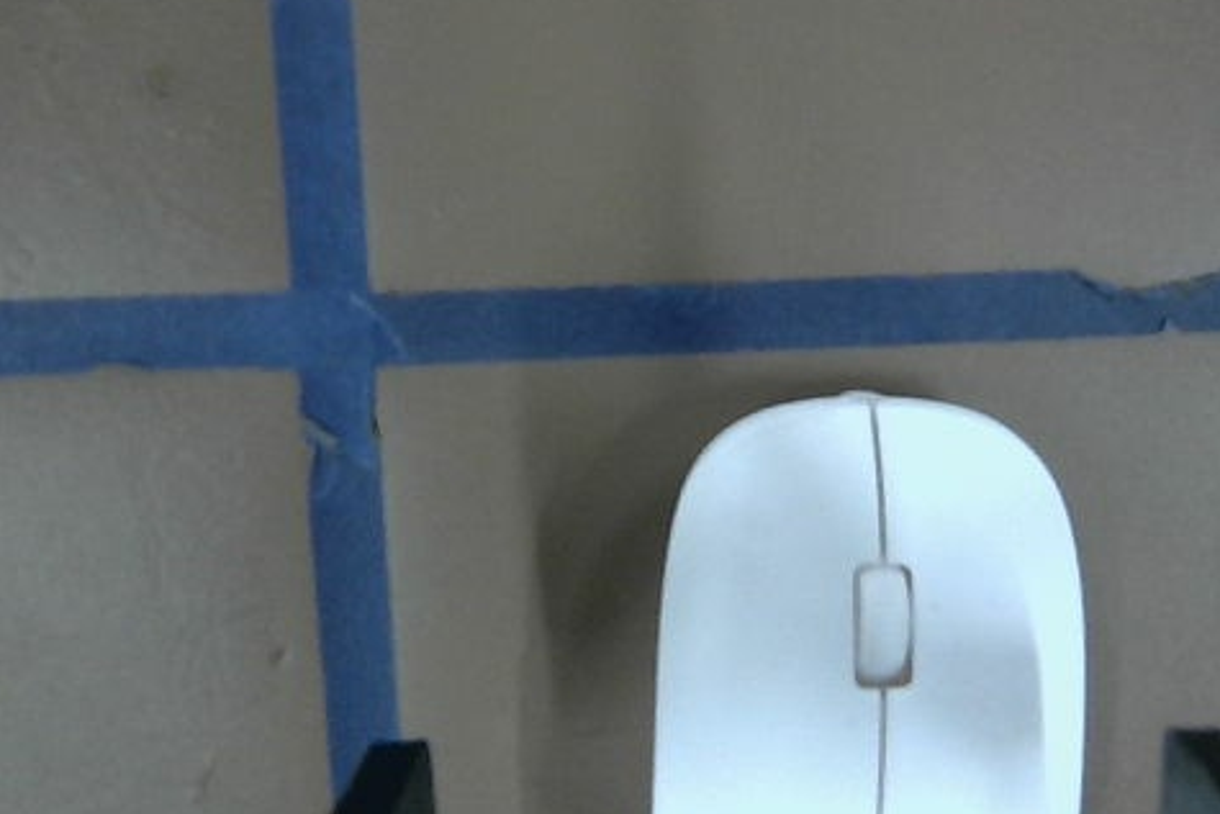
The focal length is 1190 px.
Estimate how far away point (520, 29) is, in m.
0.154
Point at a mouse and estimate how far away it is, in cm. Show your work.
Position in the image: (869, 761)
Opposite edges: (659, 667), (1086, 679)
Size in the image = sqrt((1086 - 659)^2 + (679 - 667)^2) = 427 px
Actual size ≈ 5.7 cm
Depth = focal length * actual size / size in the image = 1190 * 5.7 / 427 = 15.9 cm
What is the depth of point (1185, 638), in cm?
18.3
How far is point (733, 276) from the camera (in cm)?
16.4
